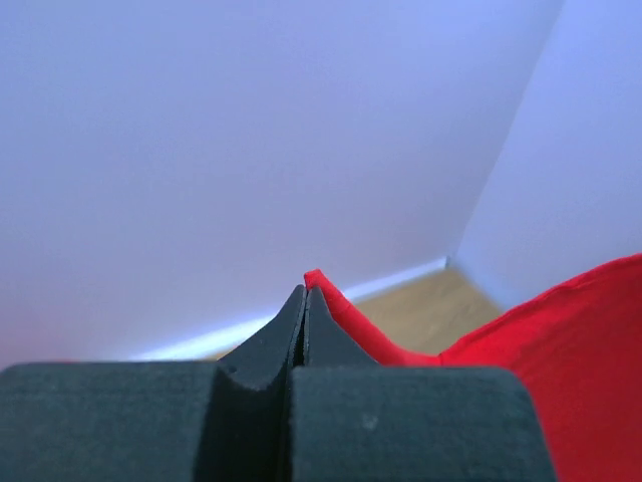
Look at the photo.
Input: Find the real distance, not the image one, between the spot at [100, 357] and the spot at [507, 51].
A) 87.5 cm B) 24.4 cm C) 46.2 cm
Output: A
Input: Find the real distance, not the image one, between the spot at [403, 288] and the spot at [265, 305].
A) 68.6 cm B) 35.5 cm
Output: B
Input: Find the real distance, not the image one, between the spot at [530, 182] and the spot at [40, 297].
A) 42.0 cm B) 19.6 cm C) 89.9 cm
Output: C
